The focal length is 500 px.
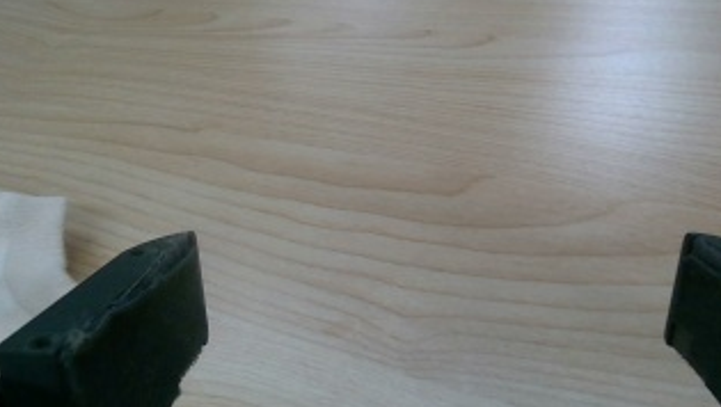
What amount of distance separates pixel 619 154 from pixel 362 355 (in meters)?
0.126

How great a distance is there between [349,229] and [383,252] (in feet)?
0.057

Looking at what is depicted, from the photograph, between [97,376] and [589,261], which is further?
[589,261]

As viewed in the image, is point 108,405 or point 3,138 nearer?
point 108,405

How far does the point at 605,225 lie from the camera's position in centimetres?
16.9

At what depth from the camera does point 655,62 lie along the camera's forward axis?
221 mm

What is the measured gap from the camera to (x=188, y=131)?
0.241m

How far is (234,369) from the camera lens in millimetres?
158

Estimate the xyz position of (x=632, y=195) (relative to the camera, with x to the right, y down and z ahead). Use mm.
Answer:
(100, -3, 176)

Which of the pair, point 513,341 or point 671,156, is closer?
point 513,341

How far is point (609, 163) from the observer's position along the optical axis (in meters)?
0.187

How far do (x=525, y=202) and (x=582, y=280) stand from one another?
3.7cm

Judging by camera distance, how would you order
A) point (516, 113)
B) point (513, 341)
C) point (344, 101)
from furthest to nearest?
point (344, 101), point (516, 113), point (513, 341)

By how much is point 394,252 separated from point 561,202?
0.212 feet

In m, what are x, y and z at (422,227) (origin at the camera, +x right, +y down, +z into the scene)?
(0.023, 0.009, 0.182)

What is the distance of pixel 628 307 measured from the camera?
0.148 m

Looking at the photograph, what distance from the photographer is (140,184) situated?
0.727 feet

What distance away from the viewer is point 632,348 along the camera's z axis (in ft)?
0.459

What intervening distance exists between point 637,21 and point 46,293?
0.288 metres

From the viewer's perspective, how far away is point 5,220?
0.204m

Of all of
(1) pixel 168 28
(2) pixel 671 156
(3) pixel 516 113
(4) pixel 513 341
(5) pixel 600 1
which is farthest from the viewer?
(1) pixel 168 28

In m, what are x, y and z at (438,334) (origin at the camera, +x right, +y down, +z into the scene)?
(0.025, 0.041, 0.153)
